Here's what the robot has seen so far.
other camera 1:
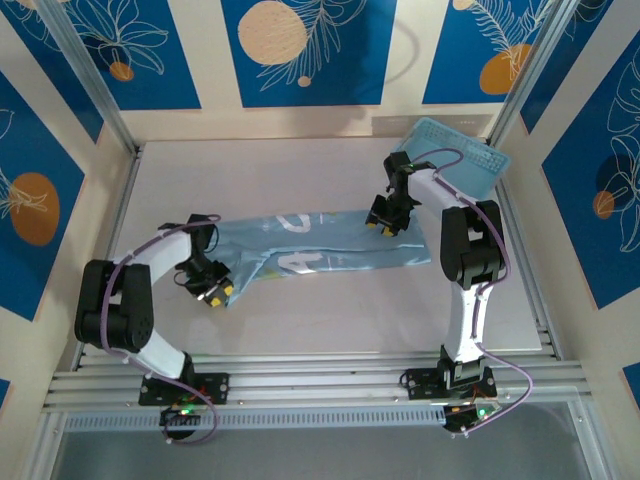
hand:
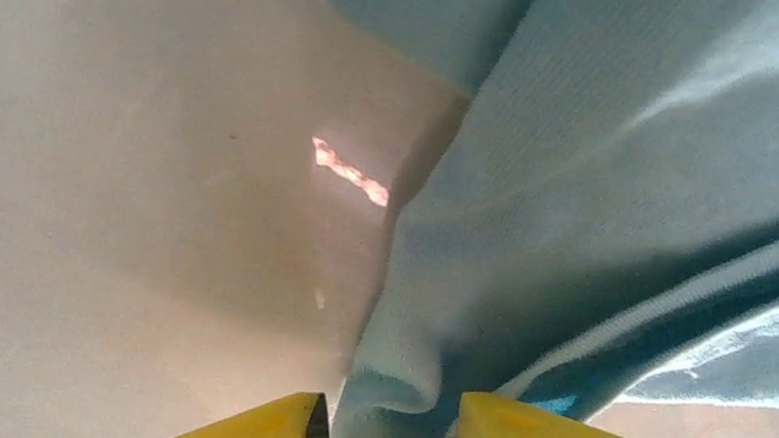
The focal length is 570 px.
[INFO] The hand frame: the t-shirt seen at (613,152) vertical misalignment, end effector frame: up by 5 cm
